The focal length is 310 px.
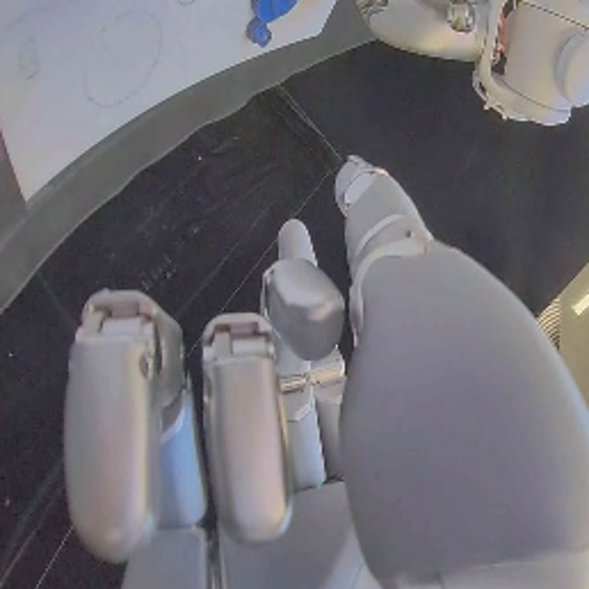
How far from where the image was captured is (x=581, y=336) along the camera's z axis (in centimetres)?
166.8

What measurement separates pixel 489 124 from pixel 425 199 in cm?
34.1

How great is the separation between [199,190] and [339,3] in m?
0.68

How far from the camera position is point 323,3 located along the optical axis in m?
0.35

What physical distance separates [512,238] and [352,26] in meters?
0.97

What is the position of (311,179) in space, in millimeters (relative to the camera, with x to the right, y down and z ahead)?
(54, -332, 1093)

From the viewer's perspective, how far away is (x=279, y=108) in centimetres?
108.1

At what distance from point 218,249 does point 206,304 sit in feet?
0.46

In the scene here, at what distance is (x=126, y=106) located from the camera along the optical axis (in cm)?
23.4

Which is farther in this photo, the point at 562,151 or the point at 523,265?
the point at 523,265

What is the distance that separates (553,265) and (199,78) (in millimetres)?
1398

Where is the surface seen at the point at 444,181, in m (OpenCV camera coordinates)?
(0.551, -0.350, 1.039)

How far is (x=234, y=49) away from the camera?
11.69 inches

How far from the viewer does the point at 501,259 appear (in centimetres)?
109.5

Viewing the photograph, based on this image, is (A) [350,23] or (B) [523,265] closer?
(A) [350,23]

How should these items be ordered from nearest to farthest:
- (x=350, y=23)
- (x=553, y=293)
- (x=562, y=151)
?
1. (x=350, y=23)
2. (x=562, y=151)
3. (x=553, y=293)

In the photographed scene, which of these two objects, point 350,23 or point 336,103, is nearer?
point 350,23

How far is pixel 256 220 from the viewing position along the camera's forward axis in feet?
3.33

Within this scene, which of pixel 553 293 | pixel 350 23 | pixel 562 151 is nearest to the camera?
pixel 350 23

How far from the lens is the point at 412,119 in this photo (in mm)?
972

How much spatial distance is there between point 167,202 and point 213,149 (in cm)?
20.3

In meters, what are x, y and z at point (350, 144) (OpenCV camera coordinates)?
(0.196, -0.454, 1.105)

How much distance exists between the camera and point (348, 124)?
1073 mm
